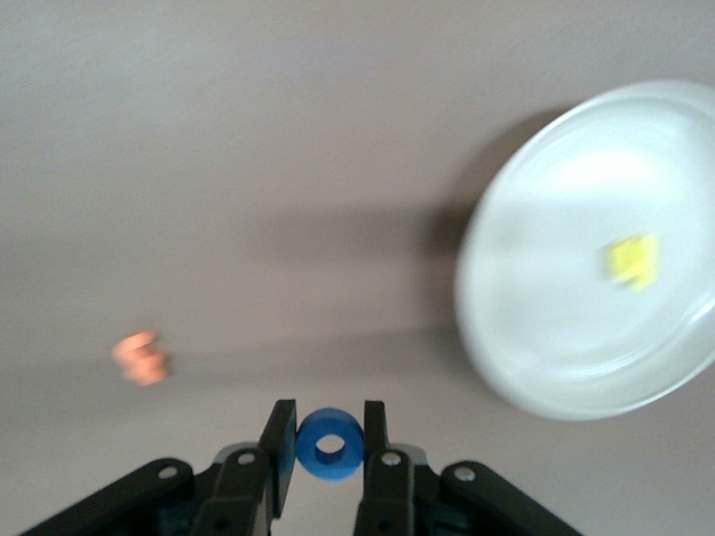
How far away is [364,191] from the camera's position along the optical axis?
0.24 meters

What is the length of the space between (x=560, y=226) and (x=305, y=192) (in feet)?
0.50

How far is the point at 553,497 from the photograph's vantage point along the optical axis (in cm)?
32.4

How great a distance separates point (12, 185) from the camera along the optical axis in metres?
0.22

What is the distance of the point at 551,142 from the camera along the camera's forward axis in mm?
238

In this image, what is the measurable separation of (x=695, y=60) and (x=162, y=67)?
29.4cm

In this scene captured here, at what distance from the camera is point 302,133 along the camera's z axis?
0.23 meters

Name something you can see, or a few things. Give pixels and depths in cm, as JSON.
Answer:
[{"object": "beige plate", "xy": [558, 335], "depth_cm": 28.0}]

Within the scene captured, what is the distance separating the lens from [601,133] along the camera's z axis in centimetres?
24.5

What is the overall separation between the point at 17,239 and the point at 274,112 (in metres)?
0.15

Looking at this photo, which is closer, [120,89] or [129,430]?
[120,89]

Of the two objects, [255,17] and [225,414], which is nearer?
[255,17]

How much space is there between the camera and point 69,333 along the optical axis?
9.53 inches

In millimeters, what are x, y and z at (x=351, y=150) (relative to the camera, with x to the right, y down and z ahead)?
(-5, -65, 235)

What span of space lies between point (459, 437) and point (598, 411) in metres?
0.09

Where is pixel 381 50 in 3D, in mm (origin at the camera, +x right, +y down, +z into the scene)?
(11, -114, 224)

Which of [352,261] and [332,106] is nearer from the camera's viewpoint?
[332,106]

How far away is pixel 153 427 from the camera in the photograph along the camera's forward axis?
265 mm
